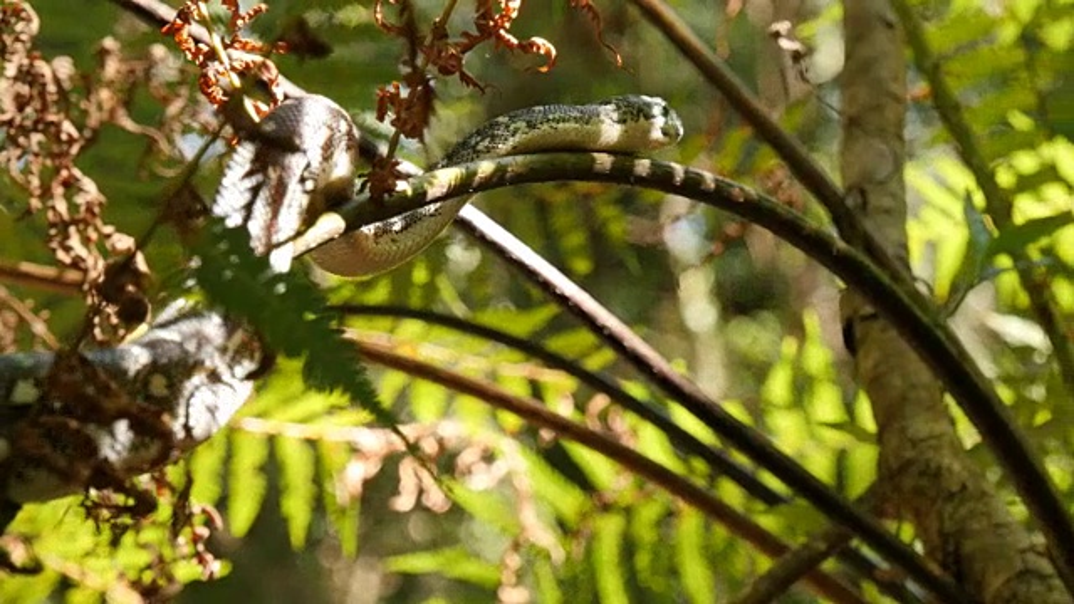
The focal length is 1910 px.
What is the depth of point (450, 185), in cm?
103.4
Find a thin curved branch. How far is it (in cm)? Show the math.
Pixel: (794, 234)
Edge pixels: (351, 200), (1069, 522)
Size in pixels = sqrt((1069 - 351)**2 + (522 - 200)**2) = 787 px
True size ~ 48.8 cm
Distance from the camera = focal length * true size / size in pixels = 1910 * 48.8 / 787 = 118.4 cm
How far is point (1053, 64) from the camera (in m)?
1.720
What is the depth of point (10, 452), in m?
1.003
